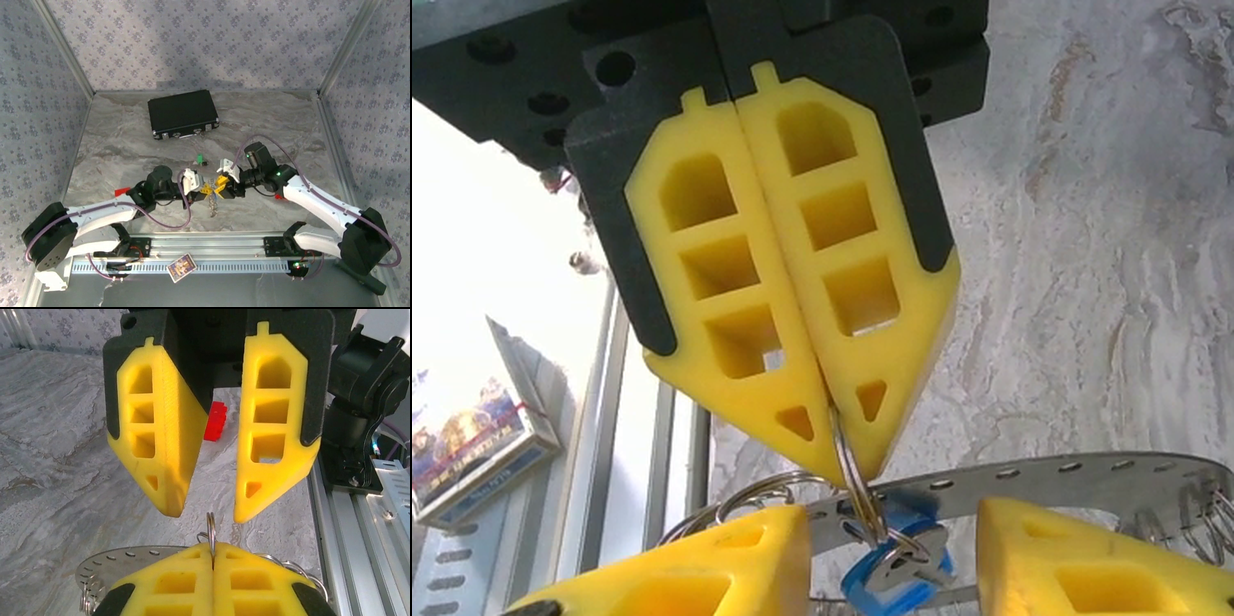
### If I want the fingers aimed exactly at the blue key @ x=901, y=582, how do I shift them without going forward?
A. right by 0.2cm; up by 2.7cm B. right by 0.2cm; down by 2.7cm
B

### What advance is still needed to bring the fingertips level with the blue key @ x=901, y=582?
1.4cm

